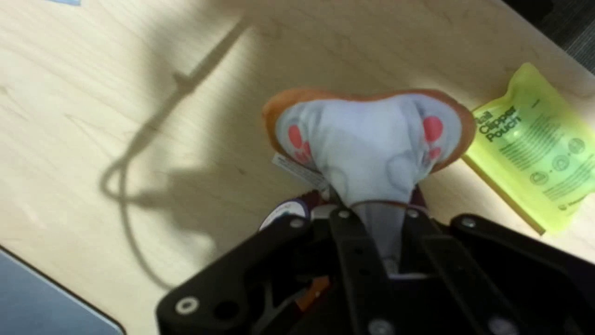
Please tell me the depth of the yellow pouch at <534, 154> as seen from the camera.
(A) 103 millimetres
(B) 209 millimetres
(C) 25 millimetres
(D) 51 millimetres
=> (B) 209 millimetres
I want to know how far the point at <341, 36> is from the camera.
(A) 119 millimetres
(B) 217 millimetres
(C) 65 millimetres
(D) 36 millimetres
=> (B) 217 millimetres
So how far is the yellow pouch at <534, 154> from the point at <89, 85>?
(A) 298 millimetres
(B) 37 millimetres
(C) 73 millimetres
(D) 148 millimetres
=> (A) 298 millimetres
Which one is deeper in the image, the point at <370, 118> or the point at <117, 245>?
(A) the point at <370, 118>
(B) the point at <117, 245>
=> (B) the point at <117, 245>
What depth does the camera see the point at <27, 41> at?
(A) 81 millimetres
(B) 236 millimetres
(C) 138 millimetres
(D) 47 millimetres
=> (B) 236 millimetres
